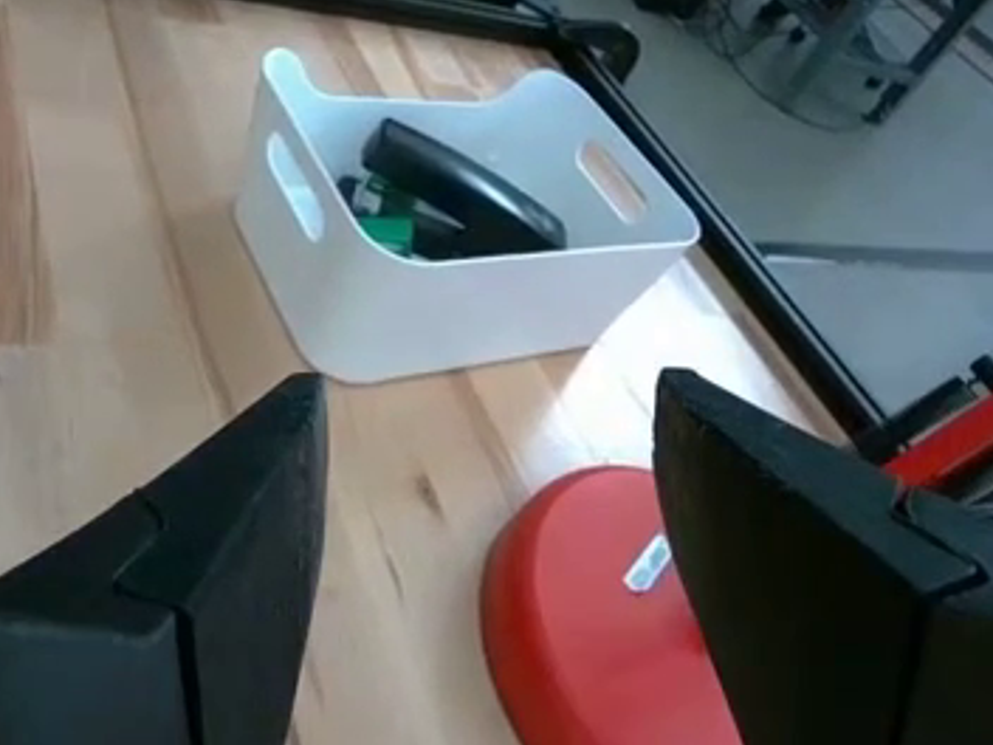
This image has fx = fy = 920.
To line up with the white bin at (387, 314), the gripper must shift left.
The fingertips would come level with the white bin after a forward move of 236 mm.
